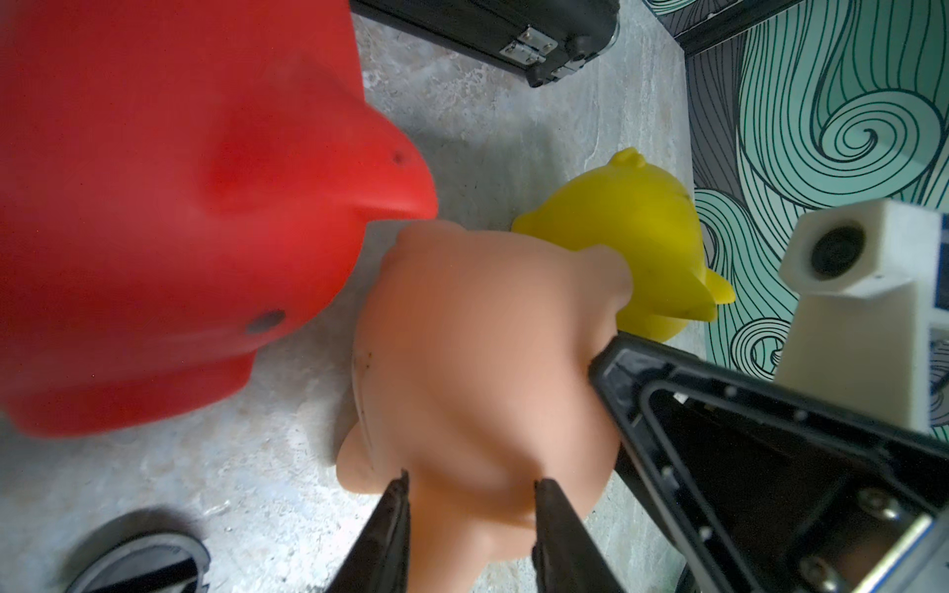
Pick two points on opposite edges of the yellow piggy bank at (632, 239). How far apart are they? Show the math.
Physical span ≈ 10.6 cm
Edges: (569, 181), (716, 316)
Span in the image = √((716 - 569)² + (316 - 181)²) = 200 px
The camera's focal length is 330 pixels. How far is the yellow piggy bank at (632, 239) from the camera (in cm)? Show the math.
Depth = focal length · physical span / span in the image = 330 · 10.6 / 200 = 17.5 cm
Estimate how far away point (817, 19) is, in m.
0.487
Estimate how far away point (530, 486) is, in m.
0.091
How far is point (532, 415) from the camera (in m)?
0.092
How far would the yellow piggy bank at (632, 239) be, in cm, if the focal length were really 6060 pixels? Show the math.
Depth = focal length · physical span / span in the image = 6060 · 10.6 / 200 = 321.2 cm
